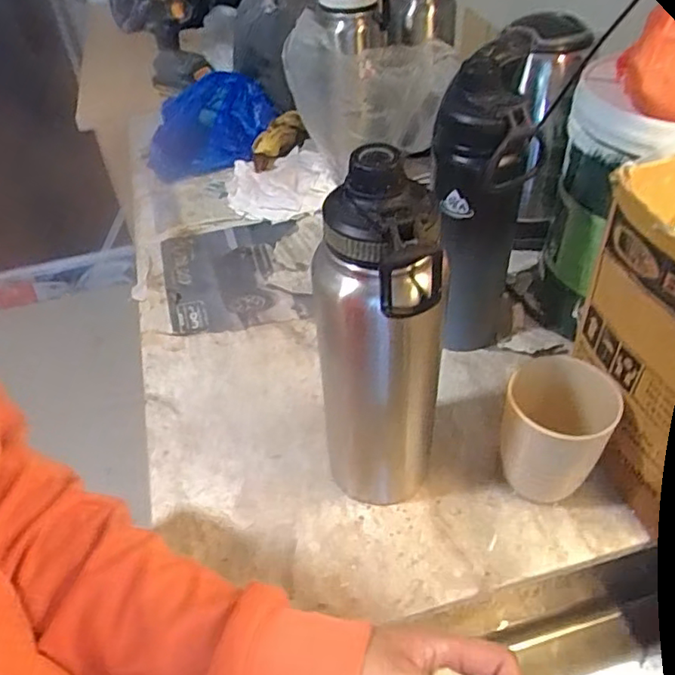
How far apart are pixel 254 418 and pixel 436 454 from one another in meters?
0.171

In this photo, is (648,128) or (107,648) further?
(648,128)

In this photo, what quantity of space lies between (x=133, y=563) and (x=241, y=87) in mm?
837

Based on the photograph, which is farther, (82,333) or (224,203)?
(82,333)

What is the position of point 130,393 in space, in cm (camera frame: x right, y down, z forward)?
(-73.2, 19.9, 211.2)

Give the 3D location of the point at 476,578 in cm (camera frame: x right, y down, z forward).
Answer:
(10.4, 18.1, 45.0)

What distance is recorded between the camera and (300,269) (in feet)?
2.325

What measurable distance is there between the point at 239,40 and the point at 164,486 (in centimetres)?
81.8

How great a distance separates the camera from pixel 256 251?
2.442ft

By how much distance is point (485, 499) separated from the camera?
1.618ft

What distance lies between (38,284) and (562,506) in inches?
80.50

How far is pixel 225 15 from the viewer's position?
1.062 meters

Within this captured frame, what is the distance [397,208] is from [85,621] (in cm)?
26.4

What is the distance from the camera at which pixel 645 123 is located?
1.479 feet

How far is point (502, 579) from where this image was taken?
1.468 feet

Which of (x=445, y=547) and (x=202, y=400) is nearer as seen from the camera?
(x=445, y=547)

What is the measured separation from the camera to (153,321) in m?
0.669

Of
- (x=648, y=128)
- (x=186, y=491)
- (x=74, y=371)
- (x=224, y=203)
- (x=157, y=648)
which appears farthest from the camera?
(x=74, y=371)

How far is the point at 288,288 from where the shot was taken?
27.18 inches

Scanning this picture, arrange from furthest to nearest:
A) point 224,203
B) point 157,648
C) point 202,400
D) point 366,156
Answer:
1. point 224,203
2. point 202,400
3. point 366,156
4. point 157,648

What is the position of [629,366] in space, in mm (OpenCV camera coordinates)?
(217, 22, 445)

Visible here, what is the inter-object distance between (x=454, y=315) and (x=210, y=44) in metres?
0.787

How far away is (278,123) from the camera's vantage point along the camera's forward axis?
36.38 inches
